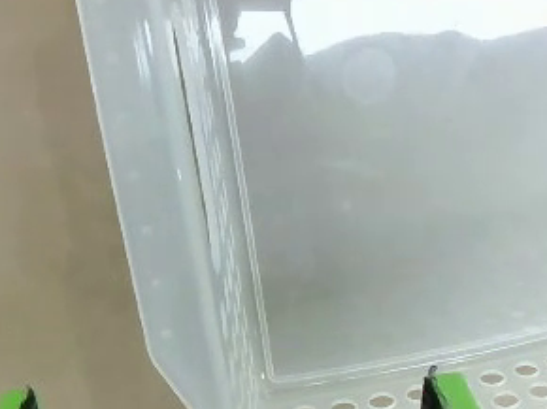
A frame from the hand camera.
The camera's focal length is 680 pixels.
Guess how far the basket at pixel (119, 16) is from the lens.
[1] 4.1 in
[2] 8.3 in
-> 1
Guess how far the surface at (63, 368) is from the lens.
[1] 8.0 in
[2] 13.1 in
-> 1
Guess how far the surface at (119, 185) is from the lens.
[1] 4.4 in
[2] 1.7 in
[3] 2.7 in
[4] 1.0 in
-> 1
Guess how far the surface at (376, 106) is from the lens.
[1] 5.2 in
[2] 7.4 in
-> 2
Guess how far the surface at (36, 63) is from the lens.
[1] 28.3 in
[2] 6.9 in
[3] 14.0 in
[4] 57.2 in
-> 2
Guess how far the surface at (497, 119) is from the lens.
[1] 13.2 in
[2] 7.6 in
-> 2
